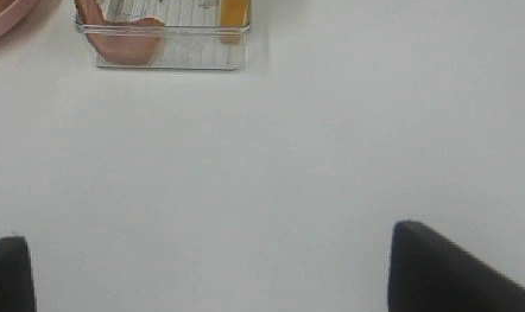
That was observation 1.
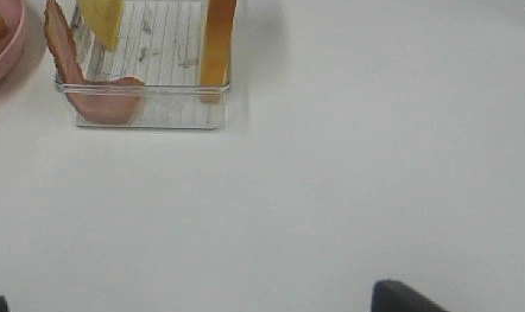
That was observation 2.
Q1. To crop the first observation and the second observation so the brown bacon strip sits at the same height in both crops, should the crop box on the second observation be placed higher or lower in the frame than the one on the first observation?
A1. lower

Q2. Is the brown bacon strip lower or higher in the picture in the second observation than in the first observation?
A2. lower

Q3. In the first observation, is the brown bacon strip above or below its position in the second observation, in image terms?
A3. above

